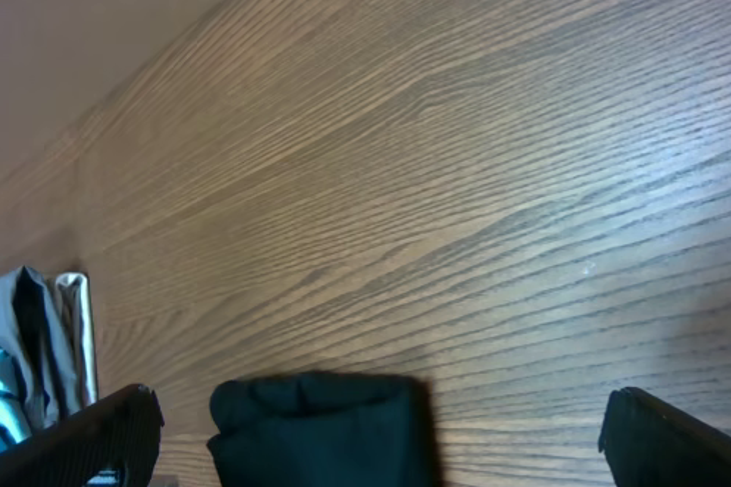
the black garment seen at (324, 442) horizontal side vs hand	Left
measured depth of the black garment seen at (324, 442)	31 centimetres
